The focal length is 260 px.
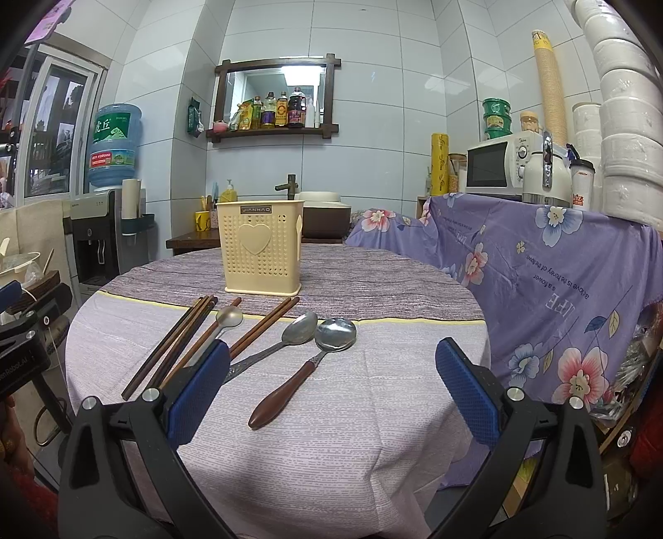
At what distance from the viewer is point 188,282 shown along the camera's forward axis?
464 mm

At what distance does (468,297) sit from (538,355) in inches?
11.56

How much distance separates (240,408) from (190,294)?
29.6cm

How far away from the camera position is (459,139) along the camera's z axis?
120.7 centimetres

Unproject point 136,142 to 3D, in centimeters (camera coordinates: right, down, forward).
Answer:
(-93.9, -59.9, 84.2)

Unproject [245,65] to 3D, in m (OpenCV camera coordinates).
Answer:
(-0.531, -1.237, 1.127)

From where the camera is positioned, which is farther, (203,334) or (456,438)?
(203,334)

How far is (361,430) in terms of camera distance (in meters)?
0.160

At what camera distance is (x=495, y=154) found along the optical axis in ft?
2.642

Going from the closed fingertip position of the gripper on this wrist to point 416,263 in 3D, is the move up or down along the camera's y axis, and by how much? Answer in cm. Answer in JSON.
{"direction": "up", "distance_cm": 4.8}

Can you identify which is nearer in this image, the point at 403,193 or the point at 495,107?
the point at 495,107

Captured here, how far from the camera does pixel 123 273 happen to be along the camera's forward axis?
0.836 meters

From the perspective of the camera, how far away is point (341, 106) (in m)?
1.287

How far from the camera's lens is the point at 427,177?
1422 mm

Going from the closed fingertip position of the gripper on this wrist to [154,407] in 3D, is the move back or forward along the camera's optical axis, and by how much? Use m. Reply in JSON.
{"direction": "back", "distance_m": 0.074}

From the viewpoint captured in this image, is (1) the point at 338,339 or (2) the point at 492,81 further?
(2) the point at 492,81

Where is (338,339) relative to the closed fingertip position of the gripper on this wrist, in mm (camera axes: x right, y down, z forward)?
(6, 42, 142)

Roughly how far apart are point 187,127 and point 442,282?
52.49 inches

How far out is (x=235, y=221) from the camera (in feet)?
1.271

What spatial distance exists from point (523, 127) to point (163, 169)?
1.582m

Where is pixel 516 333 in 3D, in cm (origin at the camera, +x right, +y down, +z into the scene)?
(49.2, 17.4, 53.3)

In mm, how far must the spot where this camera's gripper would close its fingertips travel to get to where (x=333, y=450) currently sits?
89

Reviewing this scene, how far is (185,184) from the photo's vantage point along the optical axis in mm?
1110

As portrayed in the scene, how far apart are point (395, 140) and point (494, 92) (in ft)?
2.215

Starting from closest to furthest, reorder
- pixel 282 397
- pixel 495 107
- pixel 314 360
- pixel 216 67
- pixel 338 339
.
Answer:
pixel 282 397, pixel 314 360, pixel 338 339, pixel 495 107, pixel 216 67

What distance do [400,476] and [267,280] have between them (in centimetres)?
34.6

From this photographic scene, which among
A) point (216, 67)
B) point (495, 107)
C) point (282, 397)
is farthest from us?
point (216, 67)
